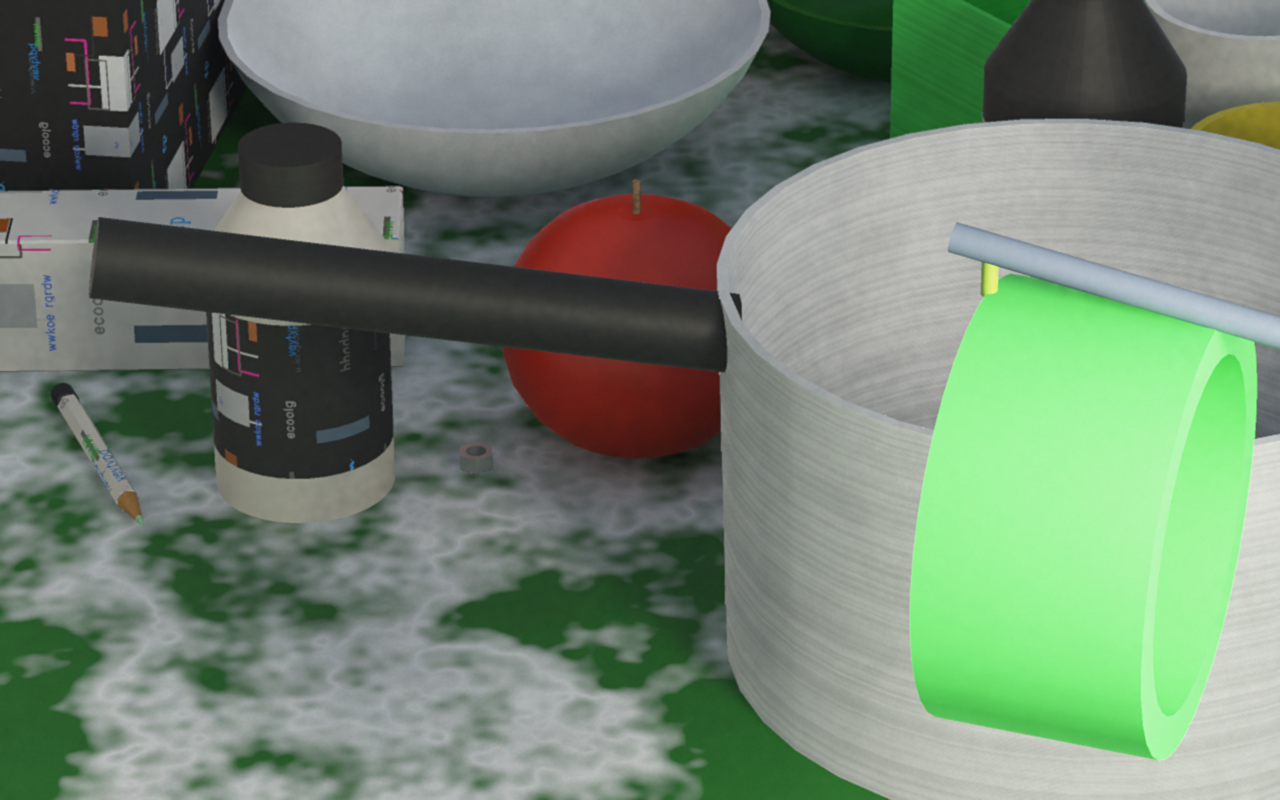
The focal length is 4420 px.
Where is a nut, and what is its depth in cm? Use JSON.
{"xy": [476, 458], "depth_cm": 132.9}
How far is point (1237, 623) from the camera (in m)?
1.14
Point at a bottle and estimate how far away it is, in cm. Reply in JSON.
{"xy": [292, 377], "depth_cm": 128.2}
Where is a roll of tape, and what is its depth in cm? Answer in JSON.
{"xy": [1081, 519], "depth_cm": 87.2}
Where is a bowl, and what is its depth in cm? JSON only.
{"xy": [494, 82], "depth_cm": 156.9}
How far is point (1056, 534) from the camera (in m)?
0.87
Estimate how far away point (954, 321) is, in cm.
130.0
